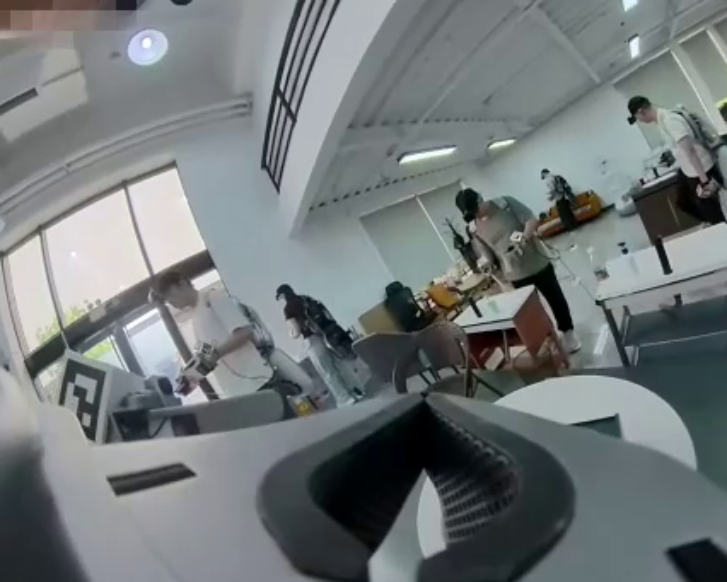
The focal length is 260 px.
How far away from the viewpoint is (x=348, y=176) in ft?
13.083

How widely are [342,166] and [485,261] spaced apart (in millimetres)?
2537

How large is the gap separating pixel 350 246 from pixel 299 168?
2.126m

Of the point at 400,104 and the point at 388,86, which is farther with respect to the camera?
the point at 400,104

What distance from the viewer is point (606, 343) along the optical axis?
151.3 centimetres

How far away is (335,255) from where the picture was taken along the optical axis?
4654 millimetres

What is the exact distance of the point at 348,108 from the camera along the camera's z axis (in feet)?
6.005

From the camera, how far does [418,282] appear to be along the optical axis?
538.3 cm

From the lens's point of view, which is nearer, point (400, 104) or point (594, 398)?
point (594, 398)

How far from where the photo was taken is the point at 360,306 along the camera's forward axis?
15.280ft

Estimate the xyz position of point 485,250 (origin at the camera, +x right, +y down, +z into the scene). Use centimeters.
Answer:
(102.6, -34.7, 199.5)

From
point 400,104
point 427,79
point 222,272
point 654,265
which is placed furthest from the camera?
point 222,272

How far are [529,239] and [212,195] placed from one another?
174.21 inches

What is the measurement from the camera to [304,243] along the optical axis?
444.8 cm

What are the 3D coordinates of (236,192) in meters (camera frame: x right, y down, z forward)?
(-2.121, -1.551, 4.002)

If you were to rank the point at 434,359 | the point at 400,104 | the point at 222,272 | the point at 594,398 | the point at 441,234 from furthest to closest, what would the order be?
the point at 441,234 > the point at 222,272 > the point at 400,104 > the point at 434,359 > the point at 594,398

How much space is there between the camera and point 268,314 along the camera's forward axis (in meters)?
4.055

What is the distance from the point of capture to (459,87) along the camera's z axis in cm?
257.7

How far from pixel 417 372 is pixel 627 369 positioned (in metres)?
1.314

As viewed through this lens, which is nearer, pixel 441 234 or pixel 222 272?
pixel 222 272

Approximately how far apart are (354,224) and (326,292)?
1.448 metres

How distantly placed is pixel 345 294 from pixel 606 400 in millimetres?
4316

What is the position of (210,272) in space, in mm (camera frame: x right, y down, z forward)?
(-2393, -259, 3925)
